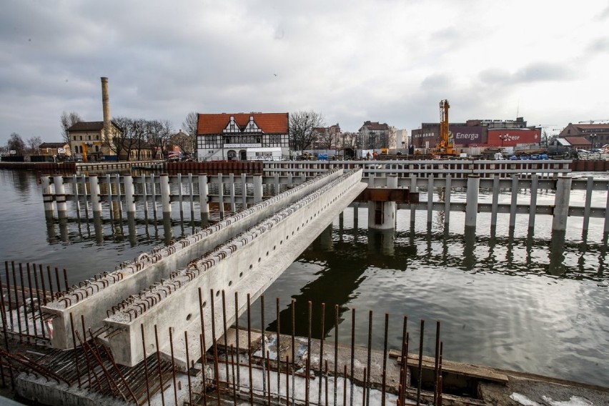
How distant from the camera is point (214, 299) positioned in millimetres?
6938

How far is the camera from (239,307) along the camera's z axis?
24.8ft

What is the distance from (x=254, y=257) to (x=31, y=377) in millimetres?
4331

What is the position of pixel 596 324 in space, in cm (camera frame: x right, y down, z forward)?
(882, 368, 1142)

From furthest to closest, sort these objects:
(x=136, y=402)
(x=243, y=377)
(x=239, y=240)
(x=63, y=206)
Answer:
(x=63, y=206) → (x=239, y=240) → (x=243, y=377) → (x=136, y=402)

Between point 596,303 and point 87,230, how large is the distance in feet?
89.2

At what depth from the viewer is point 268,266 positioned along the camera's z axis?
9.06 metres

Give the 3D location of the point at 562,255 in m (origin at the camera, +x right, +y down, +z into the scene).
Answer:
(12.56, 2.56, 18.42)

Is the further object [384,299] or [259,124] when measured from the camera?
[259,124]

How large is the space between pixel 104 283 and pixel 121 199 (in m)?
25.1

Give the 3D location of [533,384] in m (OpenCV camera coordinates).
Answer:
(3.71, 2.93, 6.12)

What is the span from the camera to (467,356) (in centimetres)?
974

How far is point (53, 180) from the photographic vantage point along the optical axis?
28.7m

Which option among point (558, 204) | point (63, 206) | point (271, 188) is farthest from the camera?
point (271, 188)

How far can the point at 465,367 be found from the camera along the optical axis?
21.5ft

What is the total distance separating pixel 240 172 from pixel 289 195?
4458 centimetres

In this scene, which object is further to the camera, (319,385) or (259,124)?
(259,124)

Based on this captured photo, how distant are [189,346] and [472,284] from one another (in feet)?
40.7

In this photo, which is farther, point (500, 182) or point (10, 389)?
point (500, 182)

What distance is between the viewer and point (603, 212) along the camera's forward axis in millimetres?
20672

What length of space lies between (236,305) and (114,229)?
23.0 meters

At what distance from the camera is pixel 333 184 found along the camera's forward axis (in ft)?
56.7

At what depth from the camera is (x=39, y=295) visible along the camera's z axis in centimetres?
848
